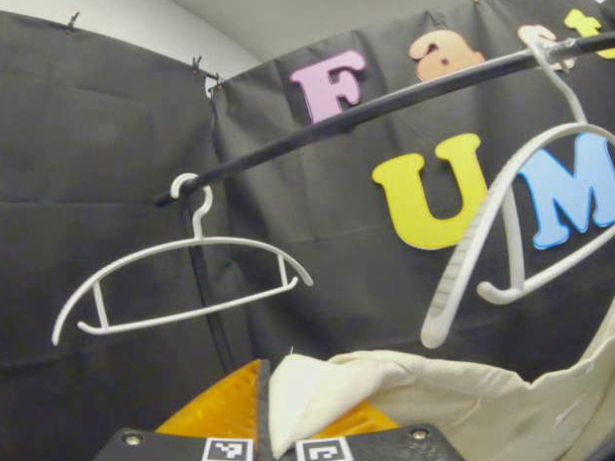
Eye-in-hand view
the rail @ (392, 102) depth (from camera) (metres) ... 0.256
closer to camera (the surface at (220, 230) vs the surface at (360, 8)) ... surface at (220, 230)
the surface at (247, 43) observed depth (metres) ... 2.391
the surface at (234, 185) camera depth (metres) ... 1.058
